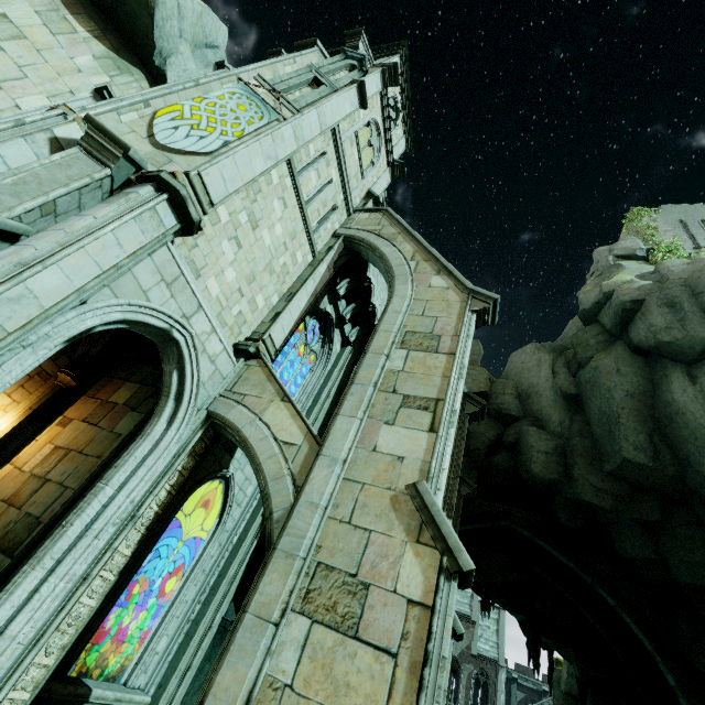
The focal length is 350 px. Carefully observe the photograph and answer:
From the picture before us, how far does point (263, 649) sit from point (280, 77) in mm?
13719

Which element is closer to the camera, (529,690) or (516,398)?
(516,398)

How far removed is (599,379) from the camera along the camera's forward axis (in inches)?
591

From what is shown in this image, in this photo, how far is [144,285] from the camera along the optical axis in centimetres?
629

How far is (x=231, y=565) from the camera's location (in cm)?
949

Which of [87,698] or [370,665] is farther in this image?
[87,698]

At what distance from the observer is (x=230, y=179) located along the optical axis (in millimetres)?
7738

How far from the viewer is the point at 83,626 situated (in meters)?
5.71

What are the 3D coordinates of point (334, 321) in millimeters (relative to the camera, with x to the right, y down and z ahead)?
(-730, -1260, 14148)

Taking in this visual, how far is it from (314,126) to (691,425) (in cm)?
1535

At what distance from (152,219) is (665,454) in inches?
665

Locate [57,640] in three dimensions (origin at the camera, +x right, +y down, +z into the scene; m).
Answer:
(-4.48, 4.38, 5.36)

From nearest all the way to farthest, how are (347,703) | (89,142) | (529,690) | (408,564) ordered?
(347,703) < (408,564) < (89,142) < (529,690)

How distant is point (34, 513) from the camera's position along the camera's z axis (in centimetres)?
757

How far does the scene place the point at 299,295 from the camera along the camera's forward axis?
1091 cm

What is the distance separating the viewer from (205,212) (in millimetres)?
7062

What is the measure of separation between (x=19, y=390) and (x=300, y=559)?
942 centimetres

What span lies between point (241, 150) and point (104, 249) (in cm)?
414

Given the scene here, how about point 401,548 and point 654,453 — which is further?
point 654,453

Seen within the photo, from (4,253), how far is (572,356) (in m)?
21.3

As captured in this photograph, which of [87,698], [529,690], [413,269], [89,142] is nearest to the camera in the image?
[89,142]

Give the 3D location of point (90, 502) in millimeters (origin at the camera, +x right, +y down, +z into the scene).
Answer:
(-4523, 2599, 6094)

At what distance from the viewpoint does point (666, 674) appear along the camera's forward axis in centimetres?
1290
